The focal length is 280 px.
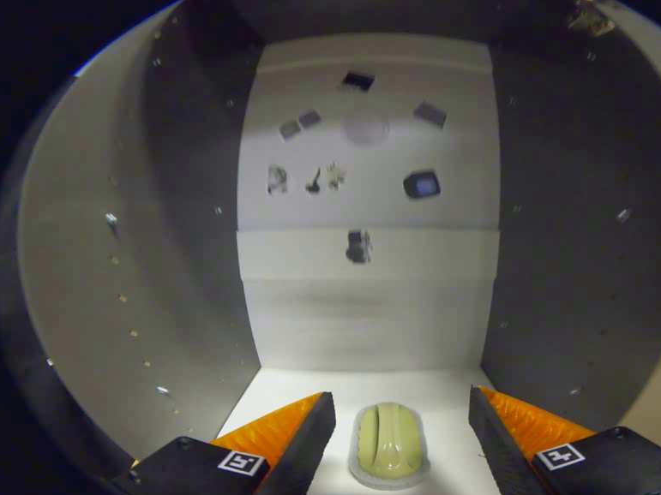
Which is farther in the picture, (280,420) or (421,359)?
(421,359)

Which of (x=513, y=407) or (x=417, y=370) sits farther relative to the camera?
(x=417, y=370)

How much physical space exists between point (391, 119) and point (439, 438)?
1.474ft

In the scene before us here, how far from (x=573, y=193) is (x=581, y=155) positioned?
4.1 centimetres

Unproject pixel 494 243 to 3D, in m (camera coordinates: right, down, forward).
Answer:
(0.210, -0.010, 0.321)

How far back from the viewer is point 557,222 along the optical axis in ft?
0.638

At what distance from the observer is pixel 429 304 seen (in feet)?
1.142

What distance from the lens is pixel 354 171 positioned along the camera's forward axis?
349mm

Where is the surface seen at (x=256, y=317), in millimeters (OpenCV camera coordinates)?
(-112, 111, 391)

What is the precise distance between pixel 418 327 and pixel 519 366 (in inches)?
5.95

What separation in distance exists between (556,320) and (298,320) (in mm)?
319

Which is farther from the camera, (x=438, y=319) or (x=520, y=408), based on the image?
(x=438, y=319)

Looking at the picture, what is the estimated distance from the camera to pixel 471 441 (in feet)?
0.655

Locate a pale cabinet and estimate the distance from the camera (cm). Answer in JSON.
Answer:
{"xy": [369, 318], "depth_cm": 36.4}

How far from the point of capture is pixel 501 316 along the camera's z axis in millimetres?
301

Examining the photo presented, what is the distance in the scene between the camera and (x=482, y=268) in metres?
0.329

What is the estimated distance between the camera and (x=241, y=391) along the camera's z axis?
32.7 cm

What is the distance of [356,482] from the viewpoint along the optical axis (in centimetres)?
16.8
